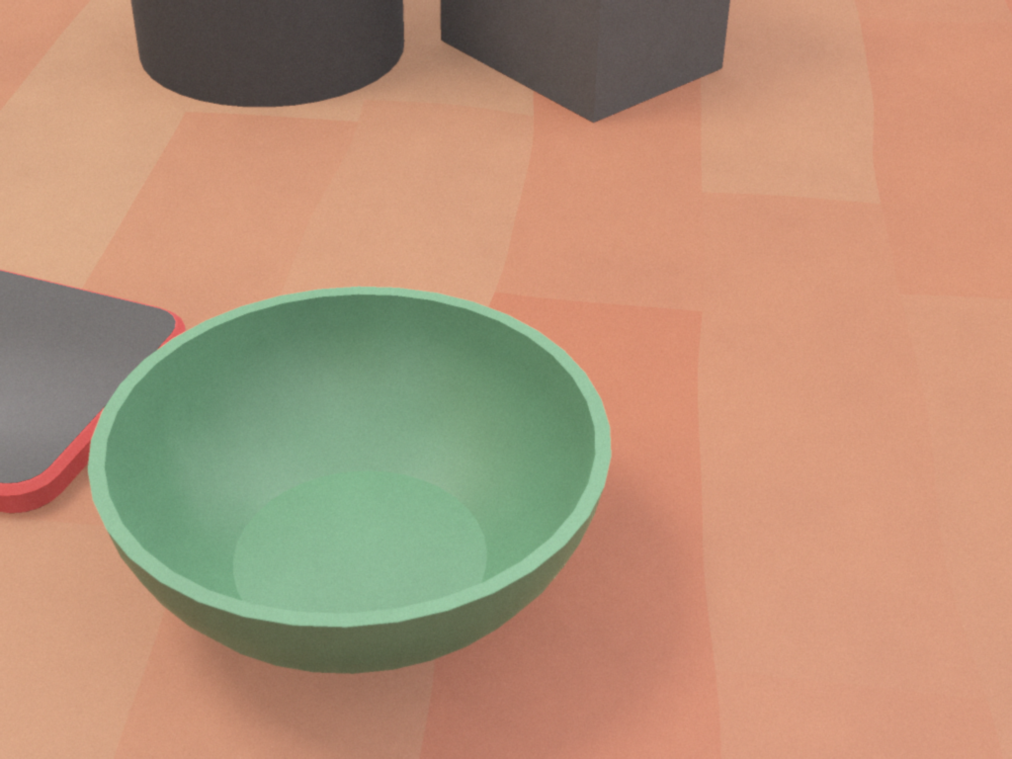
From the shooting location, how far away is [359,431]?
1.065ft

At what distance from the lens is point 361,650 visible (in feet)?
0.820

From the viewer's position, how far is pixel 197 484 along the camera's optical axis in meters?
0.305

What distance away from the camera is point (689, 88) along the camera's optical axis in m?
0.476

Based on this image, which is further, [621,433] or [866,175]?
[866,175]

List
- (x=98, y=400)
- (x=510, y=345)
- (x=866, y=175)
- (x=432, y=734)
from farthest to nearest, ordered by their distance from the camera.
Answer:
1. (x=866, y=175)
2. (x=98, y=400)
3. (x=510, y=345)
4. (x=432, y=734)

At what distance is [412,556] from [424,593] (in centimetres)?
1.1

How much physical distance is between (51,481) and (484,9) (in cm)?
23.0

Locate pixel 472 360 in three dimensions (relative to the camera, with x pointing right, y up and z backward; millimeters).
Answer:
(-7, 4, -318)

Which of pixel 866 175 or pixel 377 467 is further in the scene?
pixel 866 175

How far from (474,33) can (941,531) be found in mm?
244

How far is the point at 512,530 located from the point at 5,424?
11.6cm

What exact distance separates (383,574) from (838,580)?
9.3 centimetres

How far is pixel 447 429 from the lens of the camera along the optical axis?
32.2 cm

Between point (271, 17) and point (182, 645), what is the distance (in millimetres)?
223

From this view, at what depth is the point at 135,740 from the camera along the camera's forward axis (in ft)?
0.885

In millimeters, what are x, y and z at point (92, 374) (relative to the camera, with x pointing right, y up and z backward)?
(-95, 1, -341)

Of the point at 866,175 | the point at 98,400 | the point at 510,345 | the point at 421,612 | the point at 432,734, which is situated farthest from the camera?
the point at 866,175

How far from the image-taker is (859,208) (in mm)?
420

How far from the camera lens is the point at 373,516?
0.311 meters

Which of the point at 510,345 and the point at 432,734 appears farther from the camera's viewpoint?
the point at 510,345

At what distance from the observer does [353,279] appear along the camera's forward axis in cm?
38.8

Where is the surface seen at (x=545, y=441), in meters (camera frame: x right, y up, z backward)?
(0.008, -0.013, -0.306)
